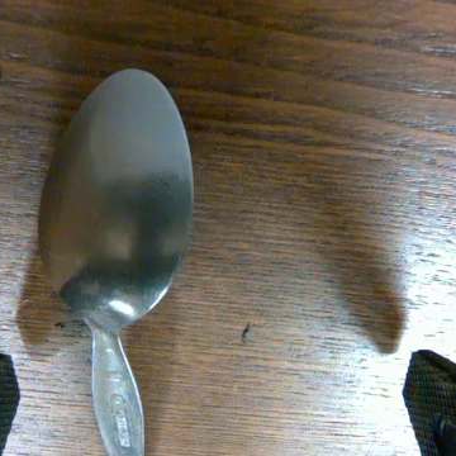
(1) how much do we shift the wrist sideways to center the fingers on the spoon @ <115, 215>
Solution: Left 1.7 centimetres
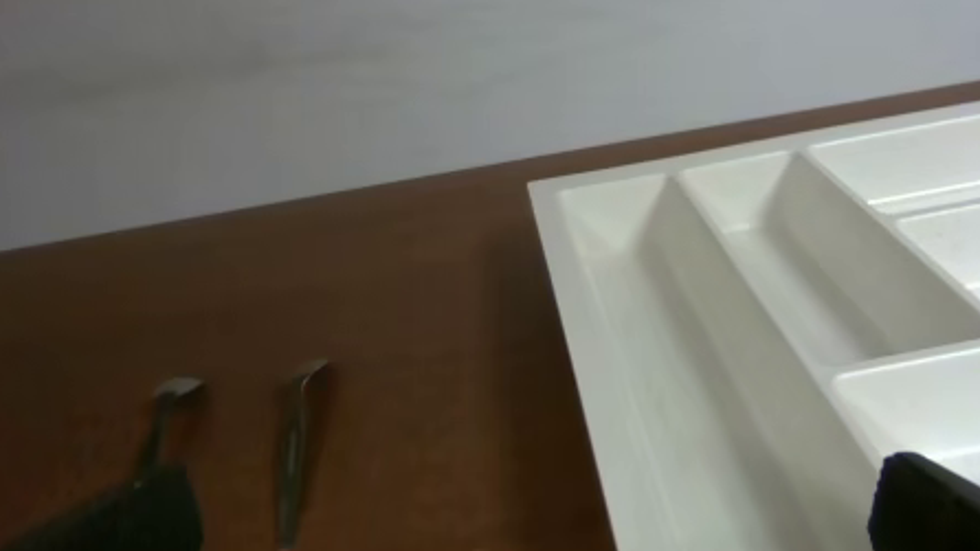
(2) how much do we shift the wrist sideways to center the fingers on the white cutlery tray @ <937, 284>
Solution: Right 17.8 centimetres
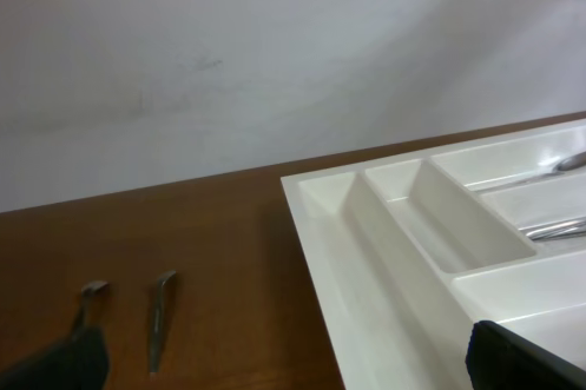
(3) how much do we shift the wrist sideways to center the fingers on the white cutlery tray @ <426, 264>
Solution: Right 10.5 centimetres
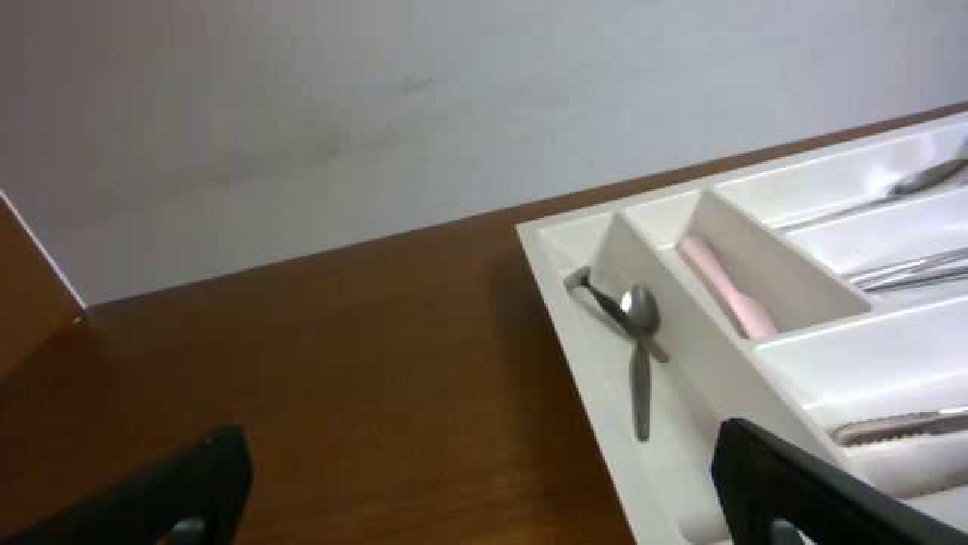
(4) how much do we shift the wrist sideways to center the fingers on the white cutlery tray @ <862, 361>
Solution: Right 21.1 centimetres
